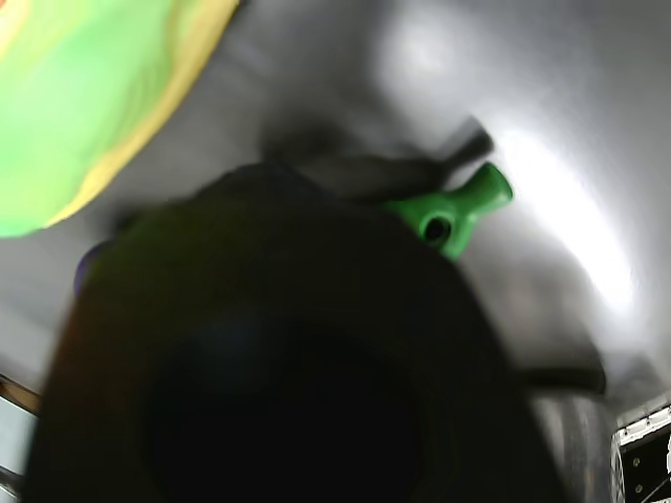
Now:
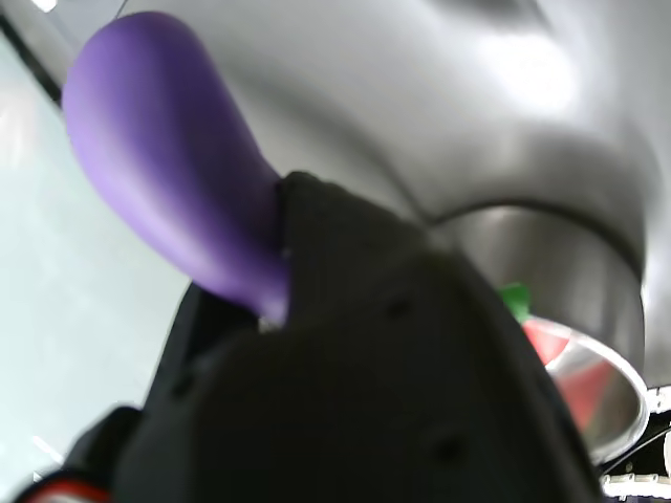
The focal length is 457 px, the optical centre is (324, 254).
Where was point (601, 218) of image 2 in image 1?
[548, 363]
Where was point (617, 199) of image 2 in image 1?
[564, 346]
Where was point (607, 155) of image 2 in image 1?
[546, 324]
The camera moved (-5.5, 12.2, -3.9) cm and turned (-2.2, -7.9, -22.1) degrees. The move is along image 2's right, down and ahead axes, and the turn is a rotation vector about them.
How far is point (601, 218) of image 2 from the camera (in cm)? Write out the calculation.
Same point in image 1: (548, 363)
Lens distortion: too large to triangulate
Estimated depth: about 24.1 cm
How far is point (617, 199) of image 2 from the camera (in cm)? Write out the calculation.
Same point in image 1: (564, 346)
Lens distortion: too large to triangulate
Estimated depth: about 22.5 cm
